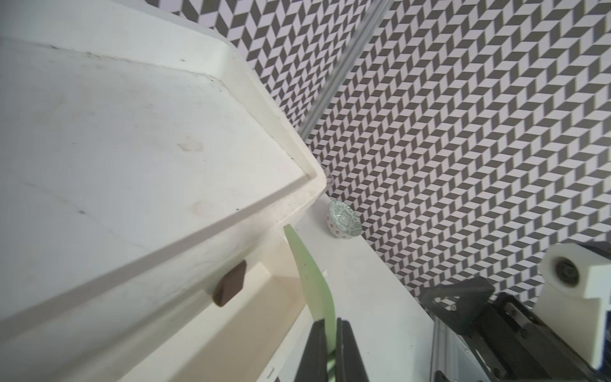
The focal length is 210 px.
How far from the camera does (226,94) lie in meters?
0.237

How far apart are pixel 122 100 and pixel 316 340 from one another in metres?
0.199

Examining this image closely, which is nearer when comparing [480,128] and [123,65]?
[123,65]

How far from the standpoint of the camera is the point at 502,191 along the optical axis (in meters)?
0.554

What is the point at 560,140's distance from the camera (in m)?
0.477

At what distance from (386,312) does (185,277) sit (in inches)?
21.99

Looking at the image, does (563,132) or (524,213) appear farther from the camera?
(524,213)

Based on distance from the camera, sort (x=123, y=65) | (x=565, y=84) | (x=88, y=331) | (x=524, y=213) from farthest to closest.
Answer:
1. (x=524, y=213)
2. (x=565, y=84)
3. (x=123, y=65)
4. (x=88, y=331)

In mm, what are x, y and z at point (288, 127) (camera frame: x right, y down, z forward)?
(-40, -83, 243)

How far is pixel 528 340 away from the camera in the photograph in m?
0.180

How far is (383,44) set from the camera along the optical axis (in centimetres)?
58.9

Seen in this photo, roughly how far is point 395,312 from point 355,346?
0.584 meters

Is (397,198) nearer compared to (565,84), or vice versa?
(565,84)

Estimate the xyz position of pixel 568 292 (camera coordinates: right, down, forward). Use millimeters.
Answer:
(190, 62, 166)

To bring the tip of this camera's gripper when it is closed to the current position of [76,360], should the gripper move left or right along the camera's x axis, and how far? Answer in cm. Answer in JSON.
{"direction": "left", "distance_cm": 8.9}

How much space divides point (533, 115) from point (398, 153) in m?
0.301

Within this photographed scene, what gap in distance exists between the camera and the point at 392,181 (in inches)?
26.61

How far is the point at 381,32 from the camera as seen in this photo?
0.586 meters

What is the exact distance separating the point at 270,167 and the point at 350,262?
1.447 ft

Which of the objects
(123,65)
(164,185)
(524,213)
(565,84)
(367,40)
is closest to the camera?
(164,185)

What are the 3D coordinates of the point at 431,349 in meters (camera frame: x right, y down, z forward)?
(0.291, 0.368, 0.586)

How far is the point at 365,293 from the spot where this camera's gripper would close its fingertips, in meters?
0.498

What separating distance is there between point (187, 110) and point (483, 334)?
0.351 m

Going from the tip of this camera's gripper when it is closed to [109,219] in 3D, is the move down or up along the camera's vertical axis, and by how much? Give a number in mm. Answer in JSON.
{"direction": "up", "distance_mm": 44}

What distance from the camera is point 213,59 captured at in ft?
0.736

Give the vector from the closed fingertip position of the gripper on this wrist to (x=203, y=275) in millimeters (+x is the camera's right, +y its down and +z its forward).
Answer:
(-66, -14, 21)

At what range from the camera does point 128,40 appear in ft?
0.538
